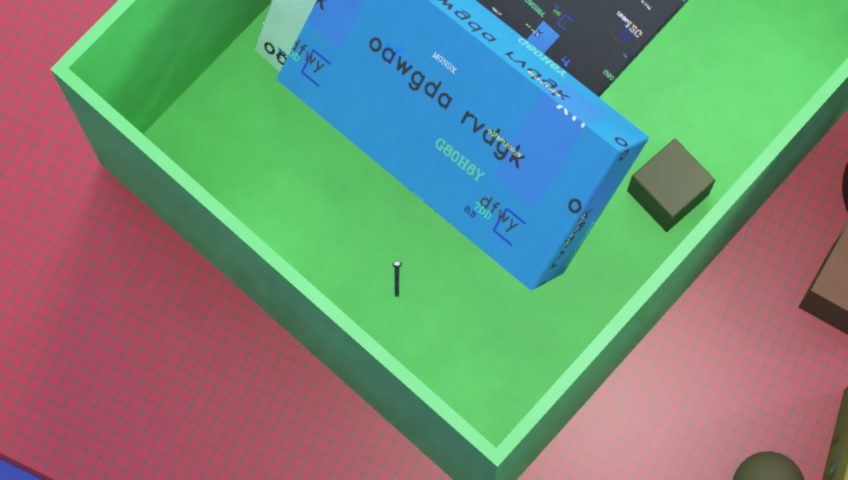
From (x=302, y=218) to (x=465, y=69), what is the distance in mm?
201

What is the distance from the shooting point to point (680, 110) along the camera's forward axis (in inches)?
49.17

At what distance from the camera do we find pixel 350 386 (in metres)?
1.206

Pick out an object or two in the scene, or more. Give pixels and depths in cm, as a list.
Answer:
- box (468, 122): 107.5 cm

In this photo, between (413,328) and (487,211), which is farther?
(413,328)

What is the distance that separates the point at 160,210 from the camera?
1.209m

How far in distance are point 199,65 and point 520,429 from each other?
1.092 ft

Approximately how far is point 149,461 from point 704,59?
395mm

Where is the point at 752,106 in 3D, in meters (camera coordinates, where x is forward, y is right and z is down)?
(1.249, 0.191, -0.078)

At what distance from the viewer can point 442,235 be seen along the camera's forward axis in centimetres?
123.1

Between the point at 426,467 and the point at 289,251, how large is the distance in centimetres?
14.6

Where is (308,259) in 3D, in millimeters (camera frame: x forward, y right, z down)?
(1227, -66, 11)

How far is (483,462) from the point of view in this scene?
1054mm

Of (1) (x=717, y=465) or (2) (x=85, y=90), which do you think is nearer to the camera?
(2) (x=85, y=90)

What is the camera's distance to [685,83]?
1.253 meters

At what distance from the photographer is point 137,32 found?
1.124 meters

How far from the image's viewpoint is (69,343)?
1219 mm

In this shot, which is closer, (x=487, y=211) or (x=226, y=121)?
(x=487, y=211)
